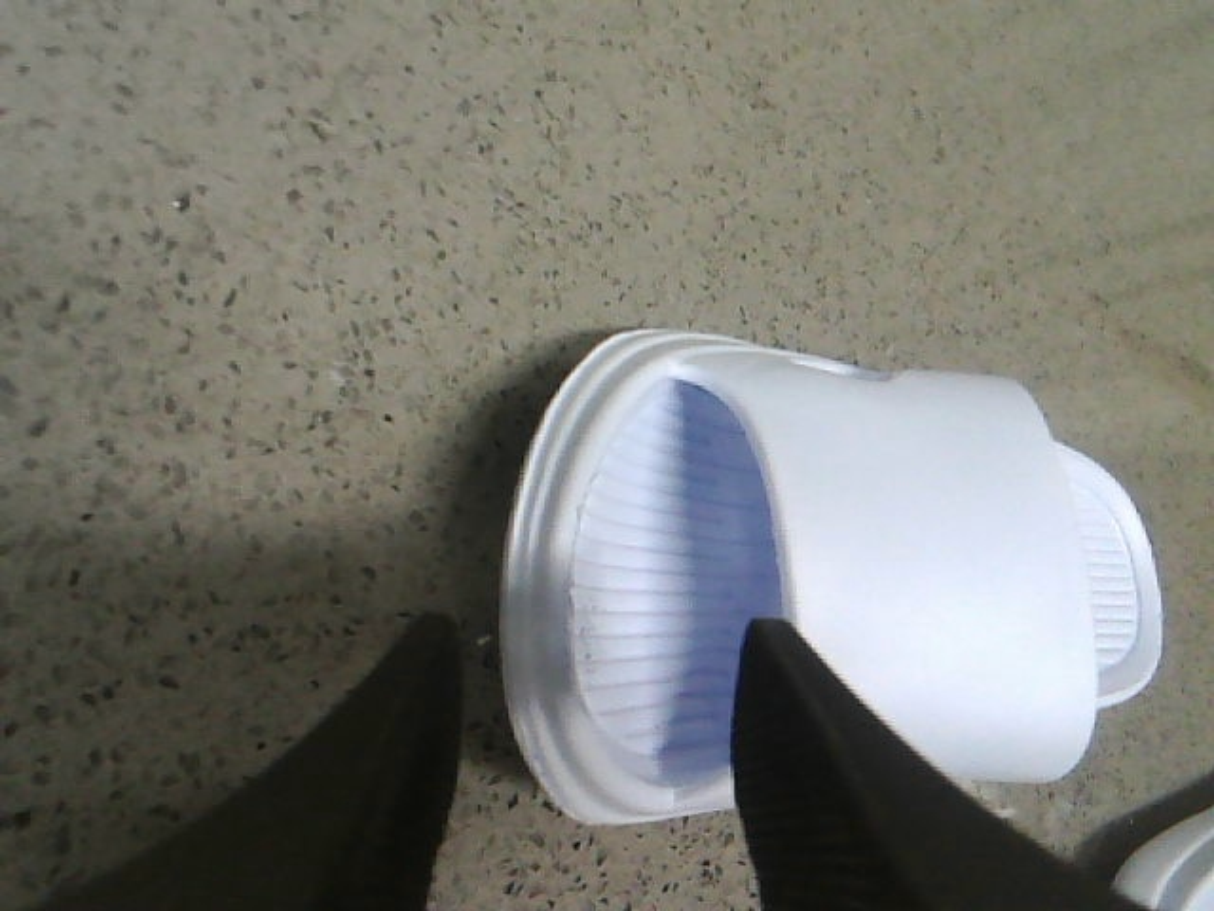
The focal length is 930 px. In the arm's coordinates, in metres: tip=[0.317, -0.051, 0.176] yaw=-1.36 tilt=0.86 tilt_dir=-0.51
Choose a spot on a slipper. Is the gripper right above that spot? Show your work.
Slipper: pixel (714, 484)
Going straight down, the gripper lands at: (383, 670)
Offset right in the image: about 0.052 m
Offset up in the image: about 0.037 m
Image right, in the arm's axes = (cos(yaw), sin(yaw)) = (cos(-1.36), sin(-1.36)) = (0.209, -0.978)
Image up, in the arm's axes = (-sin(yaw), cos(yaw)) = (0.978, 0.209)
Move = offset right * image right + offset up * image up = 0.052 * (0.209, -0.978) + 0.037 * (0.978, 0.209) = (0.047, -0.043) m
New position = tip + move = (0.317, -0.051) + (0.047, -0.043) = (0.364, -0.094) m
Distance to move = sqrt(0.047^2 + (-0.043)^2) = 0.064 m
Lined up (within 0.02 m)? 0.064 >= 0.02, so no
